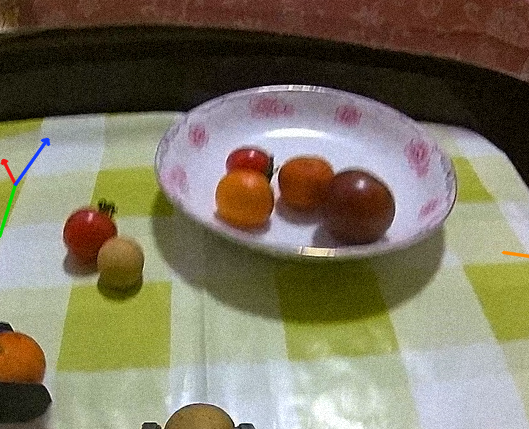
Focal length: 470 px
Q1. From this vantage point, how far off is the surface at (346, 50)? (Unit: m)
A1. 0.365

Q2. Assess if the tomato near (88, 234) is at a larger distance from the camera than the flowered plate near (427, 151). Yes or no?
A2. no

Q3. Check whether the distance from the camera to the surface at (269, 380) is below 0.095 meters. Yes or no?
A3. no

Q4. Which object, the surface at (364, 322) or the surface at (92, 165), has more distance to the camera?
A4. surface at (92, 165)

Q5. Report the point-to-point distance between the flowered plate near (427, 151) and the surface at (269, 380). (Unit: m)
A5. 0.191

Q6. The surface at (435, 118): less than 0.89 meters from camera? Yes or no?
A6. yes

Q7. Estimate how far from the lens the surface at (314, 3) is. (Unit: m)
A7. 0.347

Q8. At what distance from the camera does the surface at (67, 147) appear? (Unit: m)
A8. 0.345

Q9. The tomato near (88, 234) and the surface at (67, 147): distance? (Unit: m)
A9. 0.133

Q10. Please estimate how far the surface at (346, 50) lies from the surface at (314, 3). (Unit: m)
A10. 0.046

